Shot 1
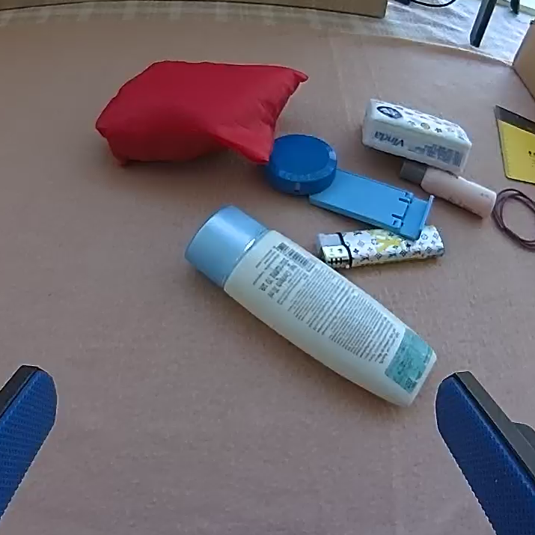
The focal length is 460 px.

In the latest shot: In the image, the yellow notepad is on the right.
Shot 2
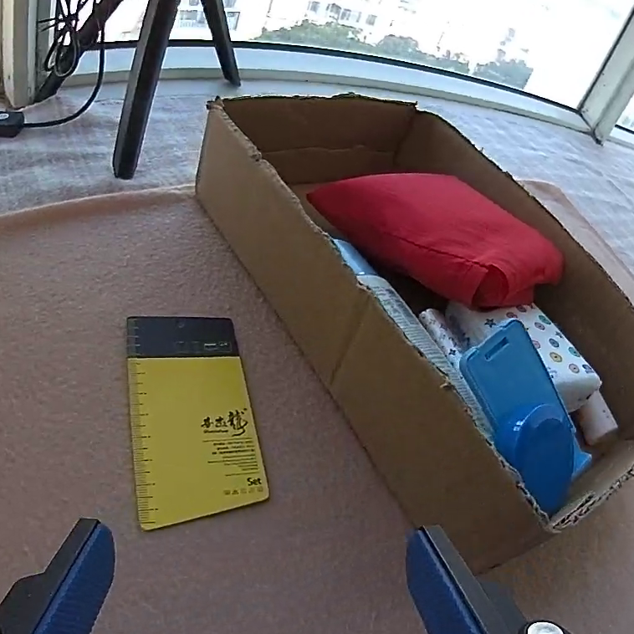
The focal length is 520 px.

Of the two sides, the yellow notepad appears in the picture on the left.
